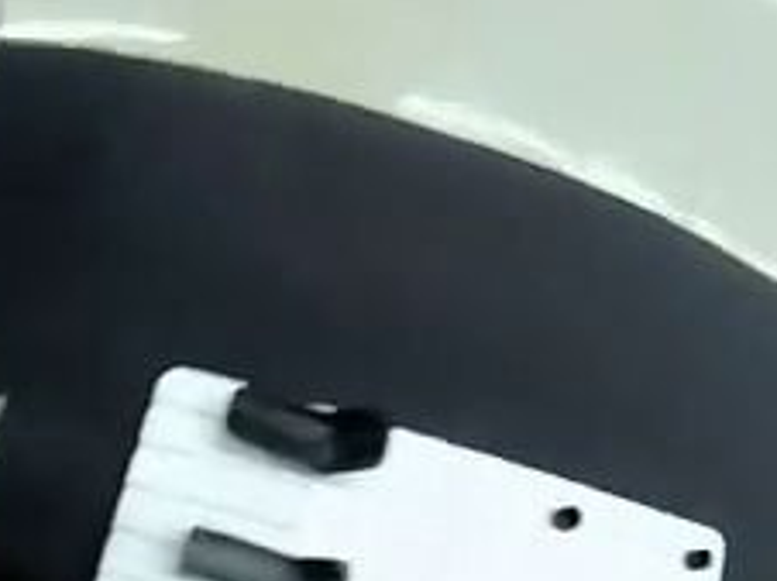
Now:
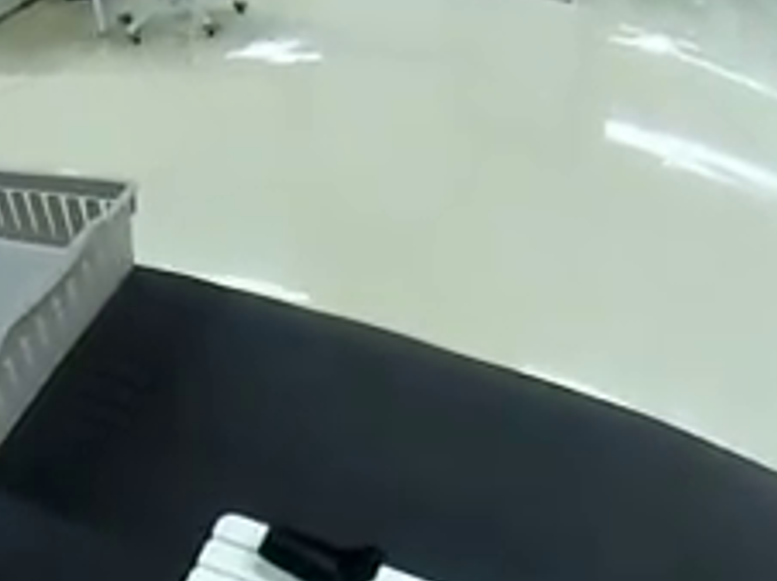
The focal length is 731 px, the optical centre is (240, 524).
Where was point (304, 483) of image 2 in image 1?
[258, 313]
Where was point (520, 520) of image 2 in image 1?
[534, 355]
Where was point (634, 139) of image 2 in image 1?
out of view
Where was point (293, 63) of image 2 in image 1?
out of view
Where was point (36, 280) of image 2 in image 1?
out of view
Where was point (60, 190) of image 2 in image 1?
out of view
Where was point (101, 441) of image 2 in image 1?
out of view
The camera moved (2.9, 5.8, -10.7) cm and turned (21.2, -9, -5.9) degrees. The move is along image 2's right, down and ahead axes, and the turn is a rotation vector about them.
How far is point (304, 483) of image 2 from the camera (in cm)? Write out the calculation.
Match in image 1: (258, 313)
Lens distortion: small
Without the rotation = (258, 313) rotated by (-21.2, 9, 5.9) degrees = (380, 597)
Parallax in y = 597 - 483 = 114 px
Pixels from centre = 597 - 524 = 73 px
Depth = (focal length · move down - pixels from centre · move ahead) / parallax = (731 · 5.8 - 73 · (-10.7)) / 114 = (4239.8 - (-781.1)) / 114 = 5020.9 / 114 = 44.0 cm
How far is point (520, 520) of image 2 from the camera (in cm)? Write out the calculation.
Match in image 1: (534, 355)
Lens distortion: too large to triangulate
Depth by eye ≈ 42.0 cm
